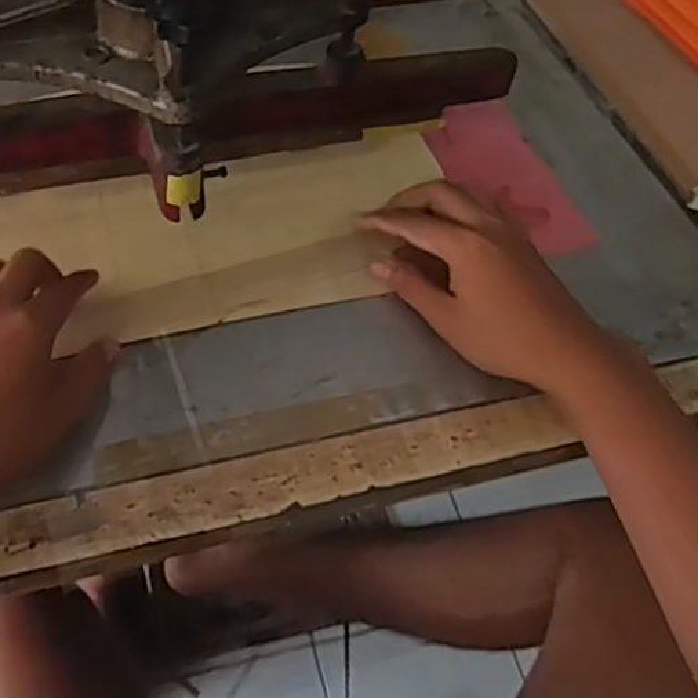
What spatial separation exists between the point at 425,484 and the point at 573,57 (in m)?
0.425

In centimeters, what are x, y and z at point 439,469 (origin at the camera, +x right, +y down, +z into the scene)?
(4.6, 6.3, 46.2)

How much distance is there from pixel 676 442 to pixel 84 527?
1.048 ft

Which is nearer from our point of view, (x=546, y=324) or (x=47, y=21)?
(x=47, y=21)

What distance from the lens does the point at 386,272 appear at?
1.656 ft

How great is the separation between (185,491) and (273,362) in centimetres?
9.4

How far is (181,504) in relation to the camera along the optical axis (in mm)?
422

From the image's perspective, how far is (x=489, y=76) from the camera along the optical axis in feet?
1.746

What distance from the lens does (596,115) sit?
648 mm

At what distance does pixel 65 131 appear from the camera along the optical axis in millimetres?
434

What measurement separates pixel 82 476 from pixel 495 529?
49.0cm

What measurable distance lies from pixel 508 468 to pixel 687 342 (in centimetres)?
15.8

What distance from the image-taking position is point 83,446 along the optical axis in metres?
0.426

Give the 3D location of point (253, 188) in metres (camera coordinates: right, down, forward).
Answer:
(-0.071, -0.118, 0.537)

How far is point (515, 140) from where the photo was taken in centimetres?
61.3

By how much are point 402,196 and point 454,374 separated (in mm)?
125

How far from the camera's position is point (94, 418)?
433 millimetres

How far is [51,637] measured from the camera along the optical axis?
2.112ft

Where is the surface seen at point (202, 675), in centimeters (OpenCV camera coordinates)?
(-23.3, 47.8, 122.6)
